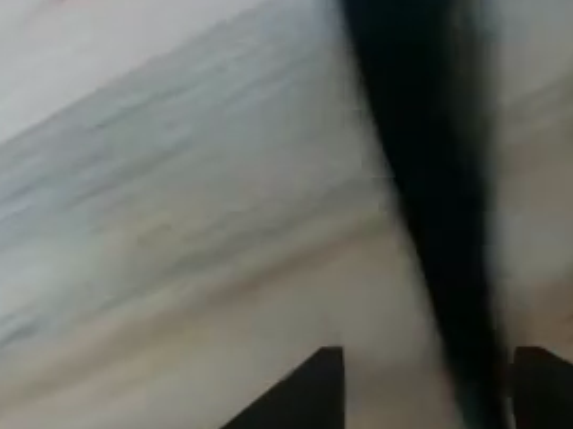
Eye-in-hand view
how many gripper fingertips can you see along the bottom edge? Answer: two of them
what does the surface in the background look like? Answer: it's a pale surface with blurry grey and tan streaks, a bit like marble or light wood.
How far from the camera would you say the point near <423, 235> is, in millimetres? Answer: 103 millimetres.
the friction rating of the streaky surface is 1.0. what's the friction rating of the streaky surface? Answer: the streaky surface has a friction rating of 1.0.
From the camera, how far is the spot at pixel <303, 32>, in millimetres? Answer: 103 millimetres.
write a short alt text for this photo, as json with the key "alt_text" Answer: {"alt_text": "blurry close-up of a long dark shape over a pale streaky surface, with dark gripper tips at the bottom edge"}
